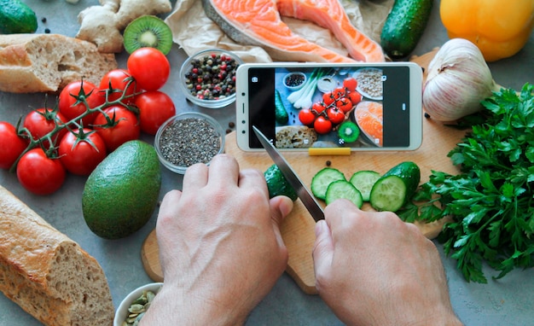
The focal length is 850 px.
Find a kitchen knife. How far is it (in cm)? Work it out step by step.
Position in the image: (291, 177)
Opposite edges: (252, 125), (322, 218)
Apparent span = sqrt((322 - 252)**2 + (218 - 125)**2) = 116 px
Physical span ~ 9.1 cm
Distance from the camera = focal length * physical span / apparent span = 850 * 9.1 / 116 = 66.7 cm
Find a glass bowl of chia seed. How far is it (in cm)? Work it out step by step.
Position in the image: (188, 141)
Opposite edges: (156, 152), (223, 129)
Apparent span = sqrt((223 - 156)**2 + (152 - 129)**2) = 71 px
Physical span ~ 6.2 cm
Distance from the camera = focal length * physical span / apparent span = 850 * 6.2 / 71 = 74.2 cm
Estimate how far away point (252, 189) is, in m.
0.623
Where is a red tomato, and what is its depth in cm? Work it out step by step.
Position in the image: (40, 172)
Opposite edges: (19, 160), (60, 185)
Apparent span = sqrt((60 - 19)**2 + (185 - 160)**2) = 48 px
Physical span ~ 4.1 cm
Distance from the camera = focal length * physical span / apparent span = 850 * 4.1 / 48 = 72.6 cm
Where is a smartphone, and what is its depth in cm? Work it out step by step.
Position in the image: (331, 105)
Opposite edges: (237, 105), (421, 107)
Apparent span = sqrt((421 - 237)**2 + (107 - 105)**2) = 184 px
Physical span ~ 15.9 cm
Distance from the camera = focal length * physical span / apparent span = 850 * 15.9 / 184 = 73.5 cm
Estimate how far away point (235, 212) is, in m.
0.612
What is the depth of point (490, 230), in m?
0.693
